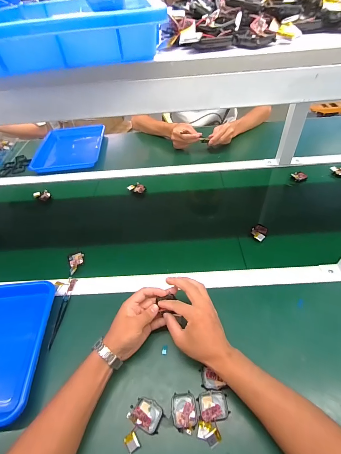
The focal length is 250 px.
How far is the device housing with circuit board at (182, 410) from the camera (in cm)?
39.4
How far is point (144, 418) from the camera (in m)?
0.388
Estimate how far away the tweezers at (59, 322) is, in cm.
51.6
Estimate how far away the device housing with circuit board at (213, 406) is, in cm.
39.6
